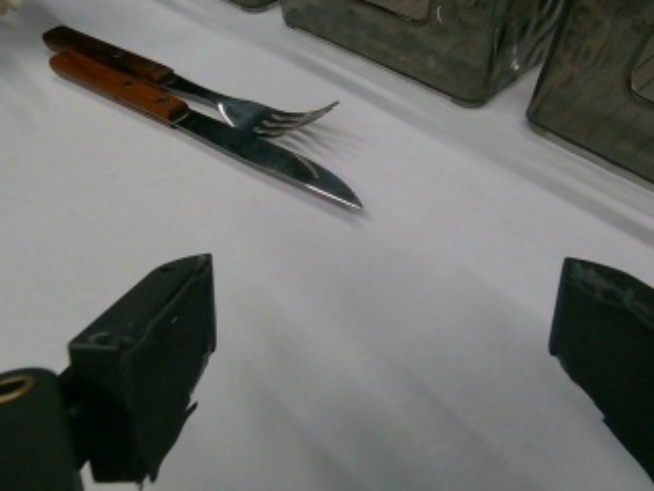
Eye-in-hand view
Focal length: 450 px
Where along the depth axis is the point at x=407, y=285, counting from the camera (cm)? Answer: 15.3 centimetres
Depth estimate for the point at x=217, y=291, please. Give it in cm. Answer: 15.5 centimetres
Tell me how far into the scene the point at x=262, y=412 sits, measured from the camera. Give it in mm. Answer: 127 millimetres
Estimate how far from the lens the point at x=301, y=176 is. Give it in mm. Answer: 187 millimetres
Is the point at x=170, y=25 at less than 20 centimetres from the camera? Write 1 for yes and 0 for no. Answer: 0
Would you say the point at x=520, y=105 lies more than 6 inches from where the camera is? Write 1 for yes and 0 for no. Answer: 1
